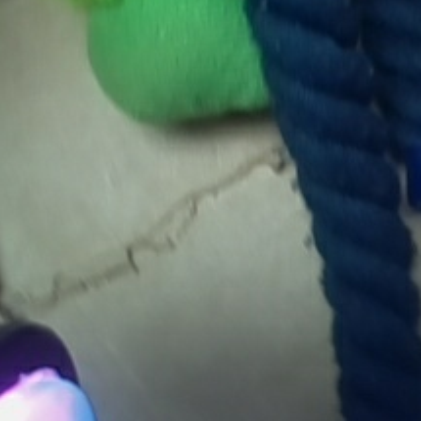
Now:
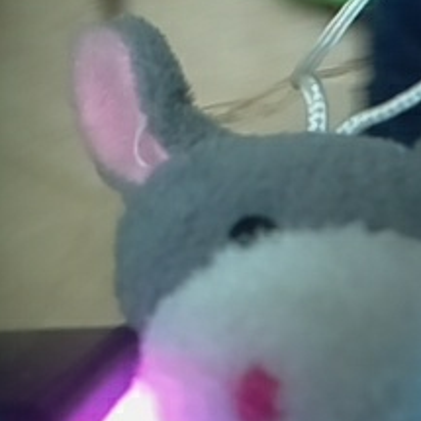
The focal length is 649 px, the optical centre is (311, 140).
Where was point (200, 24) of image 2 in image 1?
[70, 168]
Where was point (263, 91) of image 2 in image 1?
[159, 222]
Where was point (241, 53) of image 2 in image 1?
[125, 187]
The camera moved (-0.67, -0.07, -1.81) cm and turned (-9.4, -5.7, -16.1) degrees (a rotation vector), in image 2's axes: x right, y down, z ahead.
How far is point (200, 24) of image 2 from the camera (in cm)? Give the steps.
Same point in image 1: (70, 168)
Lens distortion: small
Without the rotation = (70, 168) rotated by (9.4, 5.7, 16.1) degrees = (154, 5)
Disparity in x = 154 - 200 = -46 px
Pixels from centre = 154 - 311 = -157 px
Depth = (focal length * move right - pixels from centre * move ahead) / disparity = (649 * (-0.67) - (-157) * (-1.81)) / (-46) = (-434.83 - 284.17) / (-46) = -719 / (-46) = 15.6 cm
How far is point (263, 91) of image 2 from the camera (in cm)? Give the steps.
Same point in image 1: (159, 222)
Lens distortion: small
Without the rotation = (159, 222) rotated by (9.4, 5.7, 16.1) degrees = (224, 80)
Disparity in x = 224 - 263 = -39 px
Pixels from centre = 224 - 311 = -87 px
Depth = (focal length * move right - pixels from centre * move ahead) / disparity = (649 * (-0.67) - (-87) * (-1.81)) / (-39) = (-434.83 - 157.47) / (-39) = -592.3 / (-39) = 15.2 cm
